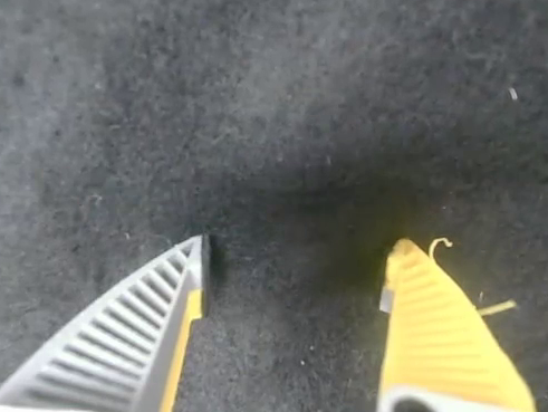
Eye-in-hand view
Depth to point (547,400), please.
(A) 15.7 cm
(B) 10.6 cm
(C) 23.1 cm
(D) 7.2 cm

(A)

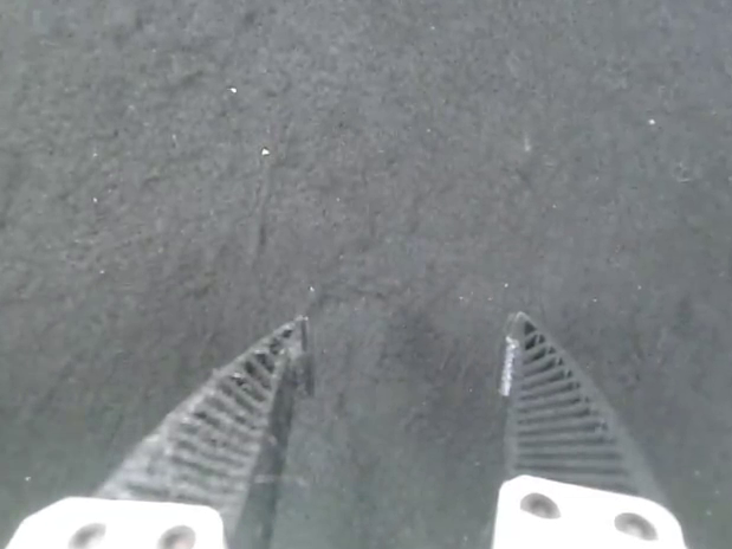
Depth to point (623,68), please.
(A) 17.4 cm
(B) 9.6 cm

(A)

